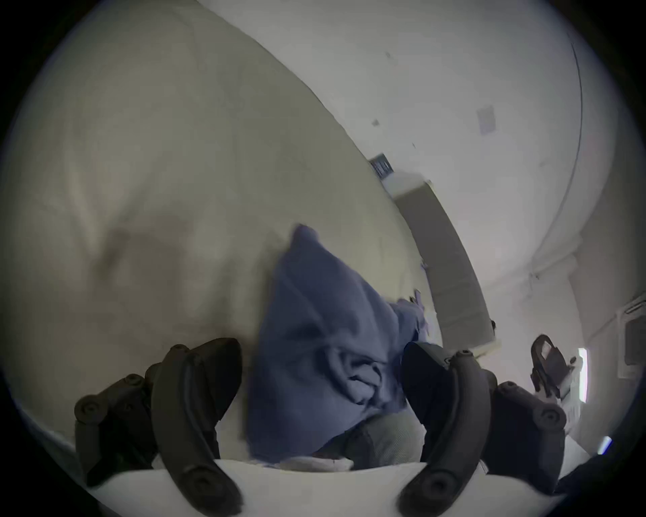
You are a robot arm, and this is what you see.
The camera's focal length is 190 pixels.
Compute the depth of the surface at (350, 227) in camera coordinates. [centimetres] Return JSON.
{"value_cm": 32.4}
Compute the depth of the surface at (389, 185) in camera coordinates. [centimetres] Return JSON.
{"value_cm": 132.2}
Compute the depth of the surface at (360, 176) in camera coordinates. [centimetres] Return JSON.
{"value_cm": 60.3}
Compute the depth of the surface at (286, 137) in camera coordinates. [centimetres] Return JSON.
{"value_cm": 24.6}
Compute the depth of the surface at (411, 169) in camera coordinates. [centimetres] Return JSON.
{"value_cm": 119.3}
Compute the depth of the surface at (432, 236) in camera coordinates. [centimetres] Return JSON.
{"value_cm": 101.7}
